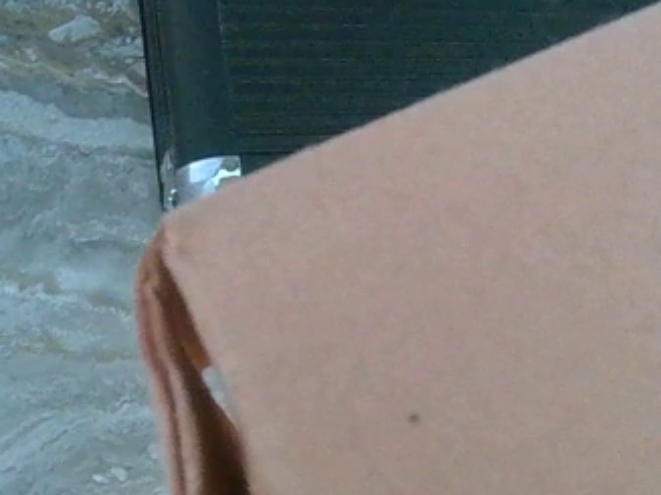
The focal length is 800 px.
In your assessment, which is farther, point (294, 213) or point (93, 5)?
point (93, 5)

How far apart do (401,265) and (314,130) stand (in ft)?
0.518

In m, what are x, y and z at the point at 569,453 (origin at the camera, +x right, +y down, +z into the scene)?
(0.016, 0.013, 0.052)

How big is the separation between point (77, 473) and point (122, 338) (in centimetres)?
4.4

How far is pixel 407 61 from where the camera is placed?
22.8 centimetres

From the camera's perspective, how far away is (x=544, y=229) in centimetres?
6.2

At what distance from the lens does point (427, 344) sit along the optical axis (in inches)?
2.23

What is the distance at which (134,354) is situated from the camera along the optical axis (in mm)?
251

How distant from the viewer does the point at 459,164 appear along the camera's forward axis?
0.066m

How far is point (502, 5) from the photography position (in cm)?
24.2

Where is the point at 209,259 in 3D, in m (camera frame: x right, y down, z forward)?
(-0.010, 0.001, 0.062)

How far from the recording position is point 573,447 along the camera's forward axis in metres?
0.052

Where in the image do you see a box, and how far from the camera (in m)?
(587, 429), 0.052 m

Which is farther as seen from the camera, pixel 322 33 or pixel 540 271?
pixel 322 33

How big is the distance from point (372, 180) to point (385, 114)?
16.0 cm

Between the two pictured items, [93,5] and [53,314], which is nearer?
[53,314]

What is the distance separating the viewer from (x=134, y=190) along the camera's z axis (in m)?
0.262

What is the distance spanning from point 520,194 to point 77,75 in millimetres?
230
